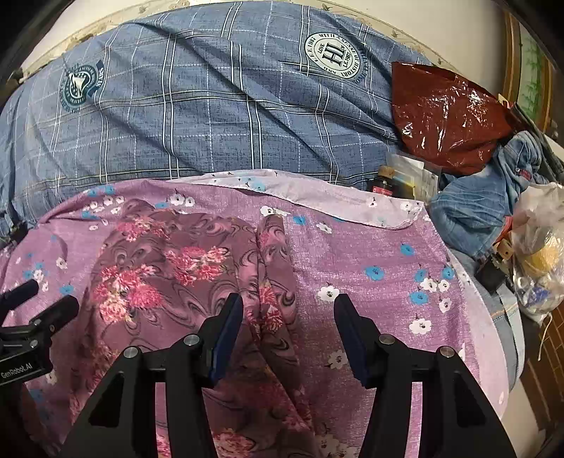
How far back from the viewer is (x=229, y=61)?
266 mm

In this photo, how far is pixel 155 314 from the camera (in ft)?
0.43

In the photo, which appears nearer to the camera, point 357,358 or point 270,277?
point 357,358

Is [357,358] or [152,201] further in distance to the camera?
[152,201]

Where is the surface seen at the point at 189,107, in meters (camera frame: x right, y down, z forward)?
(-0.167, -0.230, 0.294)

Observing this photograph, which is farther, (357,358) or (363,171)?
(363,171)

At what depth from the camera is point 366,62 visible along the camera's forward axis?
337 mm

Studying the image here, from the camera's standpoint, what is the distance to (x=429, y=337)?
173mm

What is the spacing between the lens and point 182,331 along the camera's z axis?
0.435 ft

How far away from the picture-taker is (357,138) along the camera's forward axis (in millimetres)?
392

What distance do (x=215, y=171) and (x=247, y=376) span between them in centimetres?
32.8

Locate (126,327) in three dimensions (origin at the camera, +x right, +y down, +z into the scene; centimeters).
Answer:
(-12.0, 6.5, 11.9)

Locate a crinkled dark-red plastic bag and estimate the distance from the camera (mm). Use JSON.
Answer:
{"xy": [443, 116], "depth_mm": 299}

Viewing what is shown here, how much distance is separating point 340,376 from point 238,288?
117 millimetres

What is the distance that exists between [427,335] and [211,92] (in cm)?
46.5

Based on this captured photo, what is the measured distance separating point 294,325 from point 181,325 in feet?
0.29

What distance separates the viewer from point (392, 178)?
39.2 centimetres

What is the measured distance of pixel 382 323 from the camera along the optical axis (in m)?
0.19
